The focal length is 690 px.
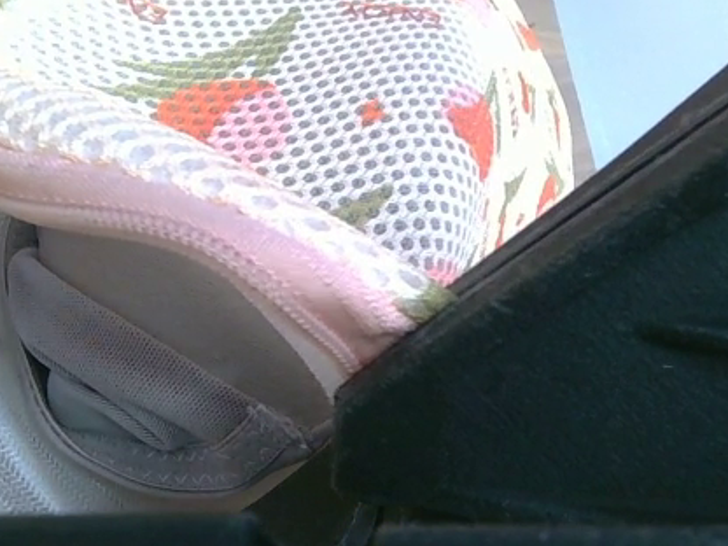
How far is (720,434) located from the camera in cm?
6.1

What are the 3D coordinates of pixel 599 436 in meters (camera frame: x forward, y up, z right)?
(0.065, -0.016, 0.023)

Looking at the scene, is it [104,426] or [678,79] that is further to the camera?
[678,79]

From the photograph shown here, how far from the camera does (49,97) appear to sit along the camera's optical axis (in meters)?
0.10

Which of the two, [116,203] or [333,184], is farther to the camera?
[333,184]

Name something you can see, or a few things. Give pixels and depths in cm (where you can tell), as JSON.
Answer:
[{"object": "taupe bra", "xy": [128, 396]}, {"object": "bag", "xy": [303, 83], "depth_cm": 12.8}]

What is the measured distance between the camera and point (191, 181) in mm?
88

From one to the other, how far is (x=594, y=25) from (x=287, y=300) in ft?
1.94

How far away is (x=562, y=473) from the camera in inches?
2.65

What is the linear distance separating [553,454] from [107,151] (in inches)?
2.58

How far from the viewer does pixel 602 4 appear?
0.58 meters

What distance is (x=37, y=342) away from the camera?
0.435ft

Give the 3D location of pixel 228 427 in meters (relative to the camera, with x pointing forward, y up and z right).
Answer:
(0.143, -0.032, -0.028)

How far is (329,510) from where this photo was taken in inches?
3.17

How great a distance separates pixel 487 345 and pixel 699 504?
0.03m

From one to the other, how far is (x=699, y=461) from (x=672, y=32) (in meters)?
0.59

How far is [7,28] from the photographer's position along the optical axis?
116mm

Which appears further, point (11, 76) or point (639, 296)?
point (11, 76)
